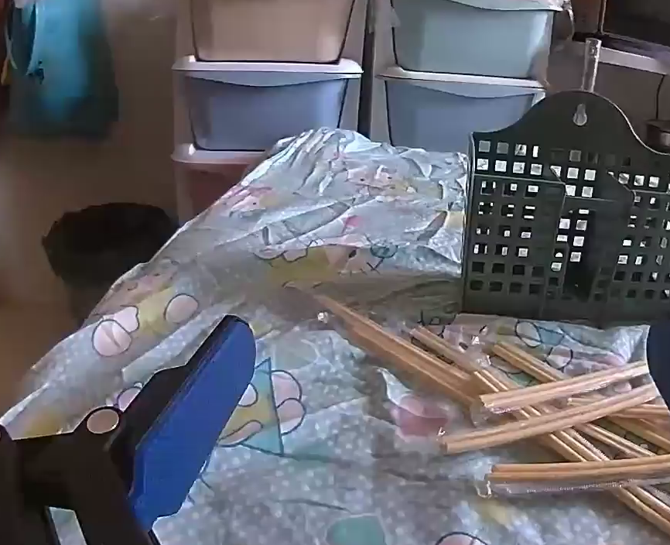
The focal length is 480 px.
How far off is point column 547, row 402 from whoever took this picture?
0.234 metres

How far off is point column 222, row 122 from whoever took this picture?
0.810 metres

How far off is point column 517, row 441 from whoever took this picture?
0.224 metres

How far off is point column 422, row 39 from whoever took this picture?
0.739 metres

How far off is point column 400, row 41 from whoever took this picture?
0.764 metres

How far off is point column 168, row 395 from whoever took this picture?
0.087 metres

